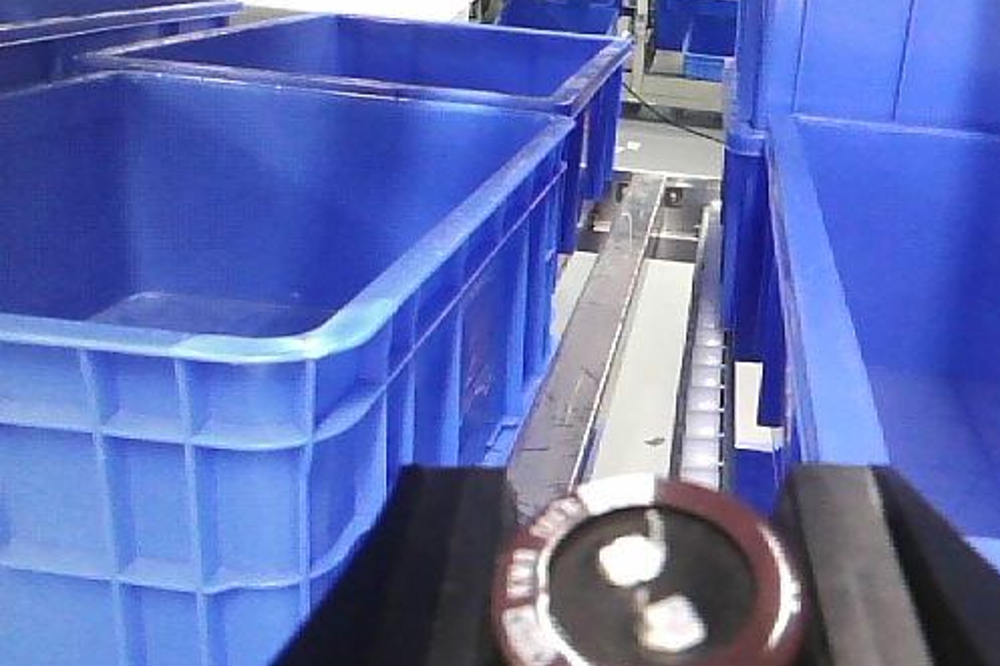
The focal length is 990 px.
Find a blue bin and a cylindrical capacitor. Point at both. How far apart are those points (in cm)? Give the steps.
Blue bin: at (274, 300), depth ~ 68.7 cm
Cylindrical capacitor: at (650, 622), depth ~ 8.6 cm
Difference across the image ~ 25.4 cm
Depth difference = 68.7 - 8.6 = 60.1 cm
Total distance = sqrt(difference across the image**2 + depth difference**2) = sqrt(25.4**2 + 60.1**2) = 65.2 cm
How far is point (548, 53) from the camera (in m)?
1.03
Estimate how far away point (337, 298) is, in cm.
68.4
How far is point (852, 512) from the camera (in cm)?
9.9
